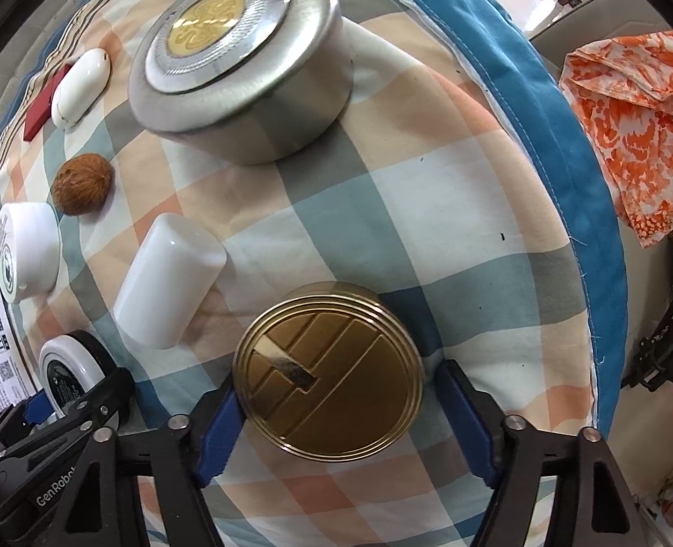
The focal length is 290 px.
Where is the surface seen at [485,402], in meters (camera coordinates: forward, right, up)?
(0.076, 0.047, -0.040)

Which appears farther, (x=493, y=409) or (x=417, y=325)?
(x=417, y=325)

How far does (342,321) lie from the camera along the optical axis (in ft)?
0.275

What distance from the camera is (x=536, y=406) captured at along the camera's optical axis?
0.090 m

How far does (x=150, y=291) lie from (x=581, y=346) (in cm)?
16.9

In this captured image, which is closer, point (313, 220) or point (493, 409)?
point (493, 409)

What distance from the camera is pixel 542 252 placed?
0.082m

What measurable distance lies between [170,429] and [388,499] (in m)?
0.106

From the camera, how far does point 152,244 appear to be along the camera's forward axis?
0.085 meters

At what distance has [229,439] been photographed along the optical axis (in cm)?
7.7

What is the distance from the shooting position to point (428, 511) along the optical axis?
0.104 metres

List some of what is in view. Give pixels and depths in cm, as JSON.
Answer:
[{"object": "gold tin", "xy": [327, 374], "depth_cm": 8.6}]

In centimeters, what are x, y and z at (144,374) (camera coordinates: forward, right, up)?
(11.4, -9.7, -4.9)

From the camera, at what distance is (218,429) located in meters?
0.070

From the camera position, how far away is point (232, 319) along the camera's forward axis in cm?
10.5

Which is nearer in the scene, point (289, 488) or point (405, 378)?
point (405, 378)

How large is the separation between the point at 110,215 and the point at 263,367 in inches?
3.92
